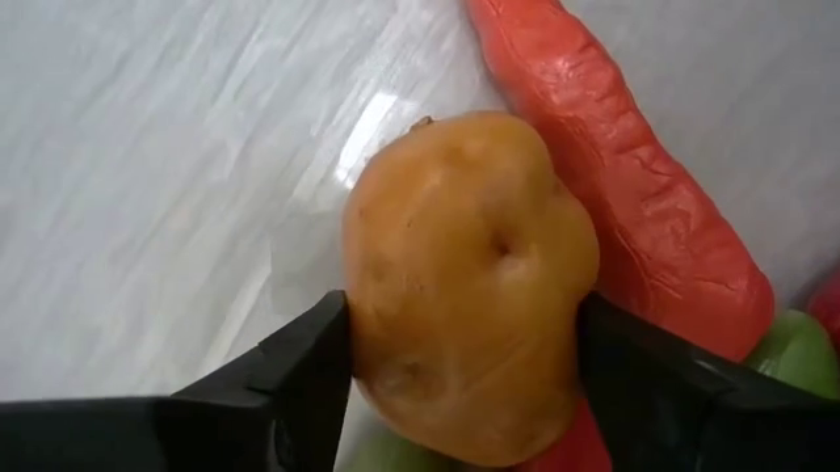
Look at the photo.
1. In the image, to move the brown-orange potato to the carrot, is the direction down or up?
up
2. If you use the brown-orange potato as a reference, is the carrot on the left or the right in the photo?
right
